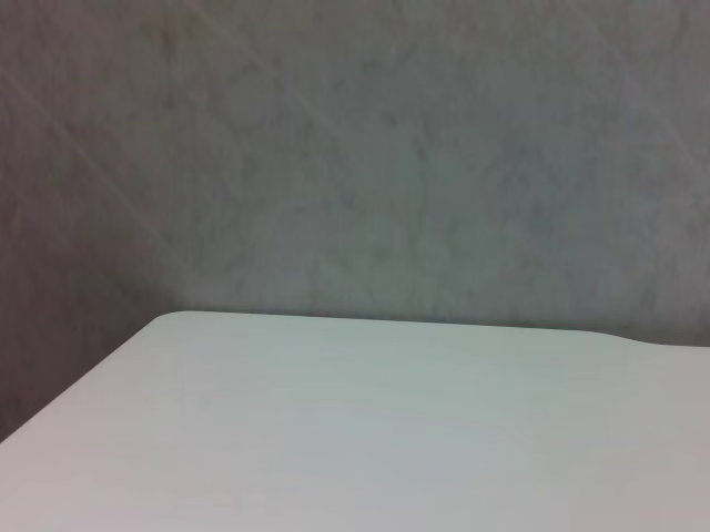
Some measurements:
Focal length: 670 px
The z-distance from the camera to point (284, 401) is 469mm.
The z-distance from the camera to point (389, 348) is 554mm.
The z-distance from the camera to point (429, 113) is 552mm.
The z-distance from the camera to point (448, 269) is 589mm.
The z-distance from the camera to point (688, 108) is 521mm.
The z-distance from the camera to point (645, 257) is 560mm.
